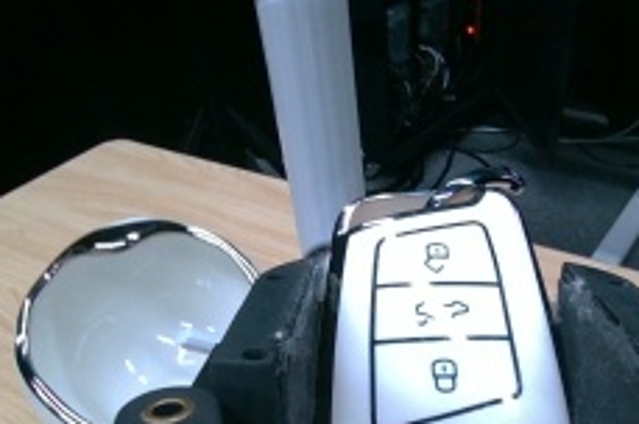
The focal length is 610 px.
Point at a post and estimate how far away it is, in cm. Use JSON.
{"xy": [311, 93], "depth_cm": 14.1}
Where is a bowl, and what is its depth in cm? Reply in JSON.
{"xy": [126, 319], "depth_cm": 35.0}
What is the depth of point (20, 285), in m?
0.49
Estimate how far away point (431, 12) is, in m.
1.85
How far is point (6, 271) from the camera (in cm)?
51.2
